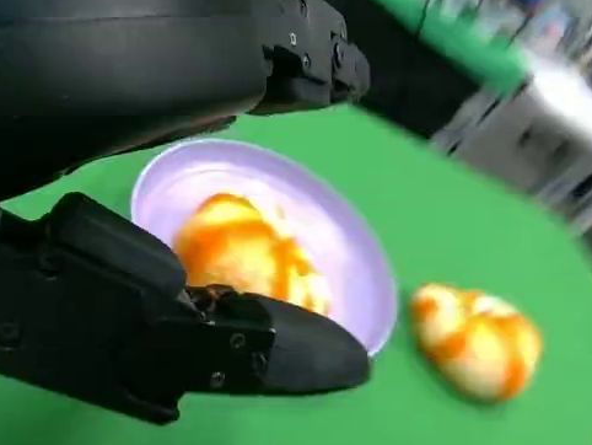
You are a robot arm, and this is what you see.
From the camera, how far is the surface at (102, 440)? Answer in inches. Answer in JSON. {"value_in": 8.3}
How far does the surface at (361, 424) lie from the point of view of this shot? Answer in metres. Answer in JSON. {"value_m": 0.290}
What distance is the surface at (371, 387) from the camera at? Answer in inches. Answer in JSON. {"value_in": 12.4}
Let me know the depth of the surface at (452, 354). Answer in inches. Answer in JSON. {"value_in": 13.7}
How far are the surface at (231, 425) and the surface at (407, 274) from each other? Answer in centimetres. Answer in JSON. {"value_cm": 22.7}
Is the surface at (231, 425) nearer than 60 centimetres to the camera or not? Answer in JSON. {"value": true}
